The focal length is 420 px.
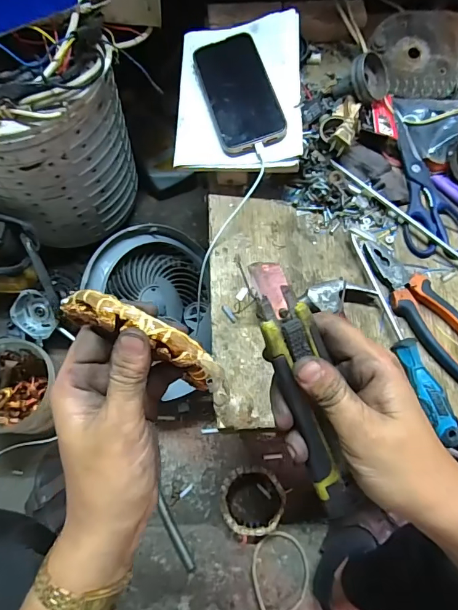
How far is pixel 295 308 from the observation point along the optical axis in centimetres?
22.5

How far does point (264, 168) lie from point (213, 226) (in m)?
0.09

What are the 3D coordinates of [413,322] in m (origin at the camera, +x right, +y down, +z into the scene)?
(0.205, 0.019, 0.462)

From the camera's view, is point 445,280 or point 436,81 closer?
point 445,280

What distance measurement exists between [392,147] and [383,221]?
113mm

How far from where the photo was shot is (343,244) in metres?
0.51

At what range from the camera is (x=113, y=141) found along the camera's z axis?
0.67 m

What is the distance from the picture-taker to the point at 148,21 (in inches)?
23.65

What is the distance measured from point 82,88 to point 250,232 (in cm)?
28.9

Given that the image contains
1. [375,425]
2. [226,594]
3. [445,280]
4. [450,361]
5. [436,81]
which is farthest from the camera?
[226,594]

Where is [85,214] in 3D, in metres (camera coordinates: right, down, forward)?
(-0.254, -0.161, 0.737)

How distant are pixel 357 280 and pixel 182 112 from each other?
0.980ft

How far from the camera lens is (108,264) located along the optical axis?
0.66 m

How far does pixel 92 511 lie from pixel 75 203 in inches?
23.14

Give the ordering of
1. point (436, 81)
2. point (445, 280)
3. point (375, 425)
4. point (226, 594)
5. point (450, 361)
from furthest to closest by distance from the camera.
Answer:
point (226, 594) > point (436, 81) > point (445, 280) > point (450, 361) > point (375, 425)

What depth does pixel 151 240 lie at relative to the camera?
0.70 meters

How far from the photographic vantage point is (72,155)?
1.975ft

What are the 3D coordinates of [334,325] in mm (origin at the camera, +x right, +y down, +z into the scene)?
(59, 12, 233)

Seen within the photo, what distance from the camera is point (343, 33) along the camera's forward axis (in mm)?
595

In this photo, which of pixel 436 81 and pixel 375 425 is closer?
pixel 375 425

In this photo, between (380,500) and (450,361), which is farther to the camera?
(450,361)

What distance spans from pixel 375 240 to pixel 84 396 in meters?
0.40

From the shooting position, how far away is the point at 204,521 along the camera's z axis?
70.0 cm
